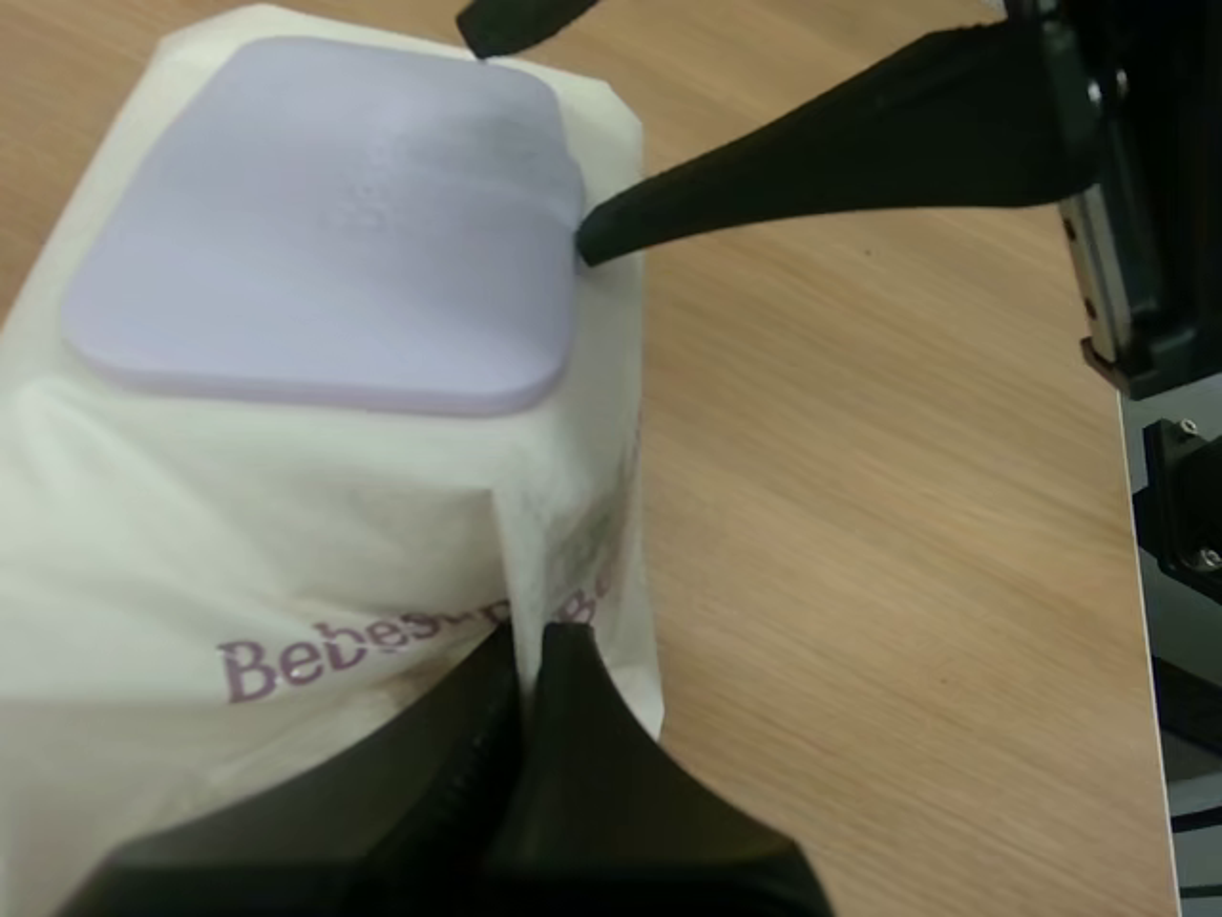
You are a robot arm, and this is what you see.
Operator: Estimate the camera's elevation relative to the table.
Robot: 171 mm
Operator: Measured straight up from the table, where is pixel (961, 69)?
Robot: 136 mm
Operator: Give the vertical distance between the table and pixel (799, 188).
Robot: 113 mm
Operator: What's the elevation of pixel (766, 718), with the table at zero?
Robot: 0 mm
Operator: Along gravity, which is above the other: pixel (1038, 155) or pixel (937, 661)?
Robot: pixel (1038, 155)
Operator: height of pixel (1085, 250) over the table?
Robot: 116 mm
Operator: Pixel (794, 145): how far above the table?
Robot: 119 mm
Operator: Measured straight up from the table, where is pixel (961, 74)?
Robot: 136 mm
